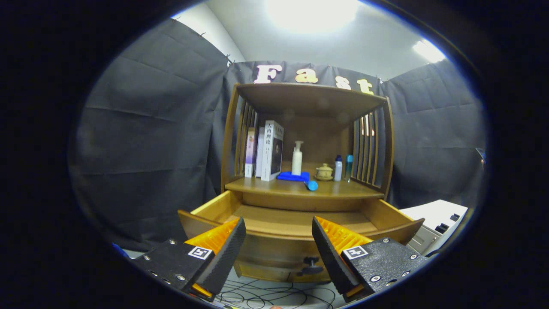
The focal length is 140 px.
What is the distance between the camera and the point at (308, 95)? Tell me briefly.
The point at (308, 95) sits about 454 millimeters away.
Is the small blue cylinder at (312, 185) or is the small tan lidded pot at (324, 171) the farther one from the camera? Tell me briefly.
The small tan lidded pot, it's more distant.
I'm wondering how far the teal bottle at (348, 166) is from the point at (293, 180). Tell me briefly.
The distance is about 292 millimeters.
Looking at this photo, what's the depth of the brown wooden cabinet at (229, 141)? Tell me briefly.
Approximately 424 millimeters.
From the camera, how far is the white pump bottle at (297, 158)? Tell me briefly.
About 638 millimeters.
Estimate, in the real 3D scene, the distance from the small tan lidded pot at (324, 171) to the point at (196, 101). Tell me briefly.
1059 millimeters or so.
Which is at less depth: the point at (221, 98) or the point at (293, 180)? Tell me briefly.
Looks like the point at (293, 180).
